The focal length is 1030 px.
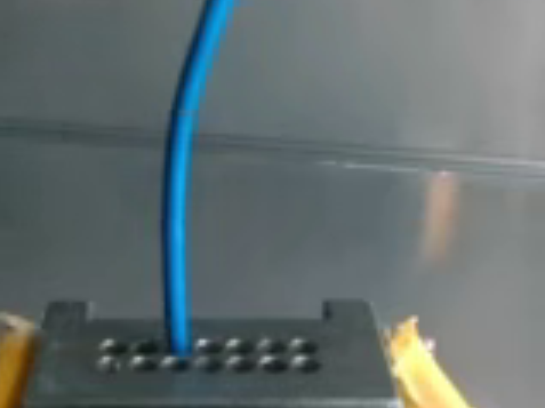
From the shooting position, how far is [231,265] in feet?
0.71

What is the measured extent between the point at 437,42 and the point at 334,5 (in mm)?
21

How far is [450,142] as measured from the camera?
204 millimetres

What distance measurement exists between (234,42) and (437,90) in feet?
0.13

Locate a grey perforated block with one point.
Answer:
(214, 382)

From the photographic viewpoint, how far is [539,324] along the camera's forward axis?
21.0cm

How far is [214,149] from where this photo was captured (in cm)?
21.1

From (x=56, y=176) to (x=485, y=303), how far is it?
0.303 ft

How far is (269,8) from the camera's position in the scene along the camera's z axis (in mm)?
203

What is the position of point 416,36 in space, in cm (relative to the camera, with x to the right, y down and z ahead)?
(2.7, -3.2, 20.0)

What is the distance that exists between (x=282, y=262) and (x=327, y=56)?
43mm

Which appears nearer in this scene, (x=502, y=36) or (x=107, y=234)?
(x=502, y=36)

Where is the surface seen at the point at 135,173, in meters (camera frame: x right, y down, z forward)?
(-0.029, -0.006, 0.214)

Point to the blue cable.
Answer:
(186,125)

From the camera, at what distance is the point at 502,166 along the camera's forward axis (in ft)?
0.67

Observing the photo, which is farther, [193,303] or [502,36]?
[193,303]

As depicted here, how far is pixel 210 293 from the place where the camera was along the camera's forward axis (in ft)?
0.72

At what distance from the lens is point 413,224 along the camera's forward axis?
209 millimetres
